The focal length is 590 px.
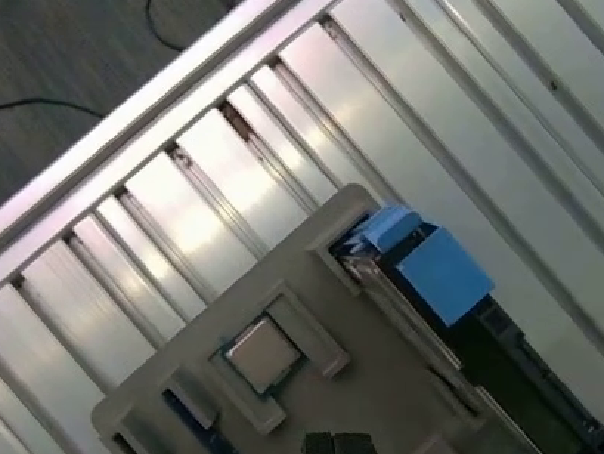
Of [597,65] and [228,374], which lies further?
[597,65]

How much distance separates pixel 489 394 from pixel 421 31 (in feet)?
0.80

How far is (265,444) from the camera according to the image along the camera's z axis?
332mm

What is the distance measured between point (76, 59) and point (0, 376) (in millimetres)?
1007

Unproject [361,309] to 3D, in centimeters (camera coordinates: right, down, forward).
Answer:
(3.4, 4.7, 33.6)

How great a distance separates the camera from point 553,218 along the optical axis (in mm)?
352

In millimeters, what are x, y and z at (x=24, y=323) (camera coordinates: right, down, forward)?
(-164, 57, 342)

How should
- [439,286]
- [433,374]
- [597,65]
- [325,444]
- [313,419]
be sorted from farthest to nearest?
1. [597,65]
2. [313,419]
3. [433,374]
4. [439,286]
5. [325,444]

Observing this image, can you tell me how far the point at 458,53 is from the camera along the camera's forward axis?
35.6 centimetres

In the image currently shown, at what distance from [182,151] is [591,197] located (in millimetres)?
249

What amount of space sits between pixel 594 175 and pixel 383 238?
231 millimetres

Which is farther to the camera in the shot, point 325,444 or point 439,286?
point 439,286

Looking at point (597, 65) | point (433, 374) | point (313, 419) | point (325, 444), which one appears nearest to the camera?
point (325, 444)

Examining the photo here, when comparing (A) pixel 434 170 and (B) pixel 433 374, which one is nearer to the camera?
(B) pixel 433 374

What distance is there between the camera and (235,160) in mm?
348

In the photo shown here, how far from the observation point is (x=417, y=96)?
35.4 cm

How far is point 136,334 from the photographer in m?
0.34

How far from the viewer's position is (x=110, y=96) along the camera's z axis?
120.5 centimetres

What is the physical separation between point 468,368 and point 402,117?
0.650 feet

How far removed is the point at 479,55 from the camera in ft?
1.17

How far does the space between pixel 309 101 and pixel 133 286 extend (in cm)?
15.2

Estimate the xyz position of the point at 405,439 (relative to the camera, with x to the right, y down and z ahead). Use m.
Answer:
(0.059, 0.122, 0.335)

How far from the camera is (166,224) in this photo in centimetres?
34.6
